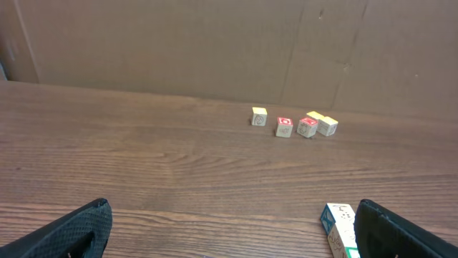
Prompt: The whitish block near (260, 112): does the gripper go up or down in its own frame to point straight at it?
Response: Down.

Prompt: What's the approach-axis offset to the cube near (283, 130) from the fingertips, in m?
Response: 0.361 meters.

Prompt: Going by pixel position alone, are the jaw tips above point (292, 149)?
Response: No.

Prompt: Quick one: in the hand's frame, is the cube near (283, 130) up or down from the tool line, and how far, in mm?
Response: Down 139 millimeters.

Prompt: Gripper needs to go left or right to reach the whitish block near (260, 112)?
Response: Right.

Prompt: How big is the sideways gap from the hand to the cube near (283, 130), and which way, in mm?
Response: Right 111 millimeters.

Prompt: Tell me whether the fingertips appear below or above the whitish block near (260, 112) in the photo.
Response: Below.

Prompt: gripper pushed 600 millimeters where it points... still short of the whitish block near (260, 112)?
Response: No.

